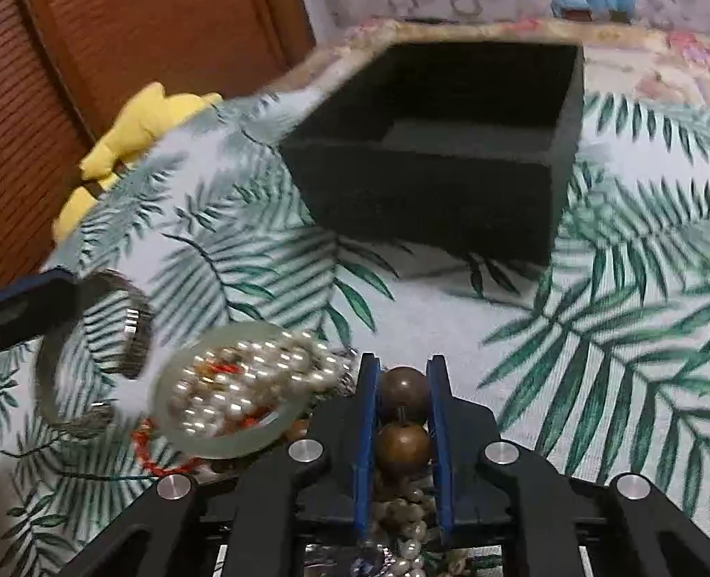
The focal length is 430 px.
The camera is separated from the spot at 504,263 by 181 millimeters.
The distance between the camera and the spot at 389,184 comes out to 178 millimeters.
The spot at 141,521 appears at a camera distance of 60 millimeters.
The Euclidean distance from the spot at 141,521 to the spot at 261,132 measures 335 millimeters.
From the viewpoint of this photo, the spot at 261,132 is 344 millimeters away.
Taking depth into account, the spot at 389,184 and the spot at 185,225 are 172 millimeters apart.
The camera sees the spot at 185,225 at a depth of 284 millimeters.
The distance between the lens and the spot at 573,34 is 968 millimeters.
